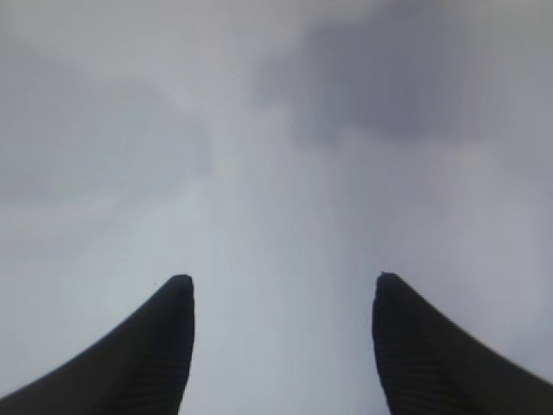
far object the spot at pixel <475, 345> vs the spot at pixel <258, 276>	spot at pixel <258, 276>
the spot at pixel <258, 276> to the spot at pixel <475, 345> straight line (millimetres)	163
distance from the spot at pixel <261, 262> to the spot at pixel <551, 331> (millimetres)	178
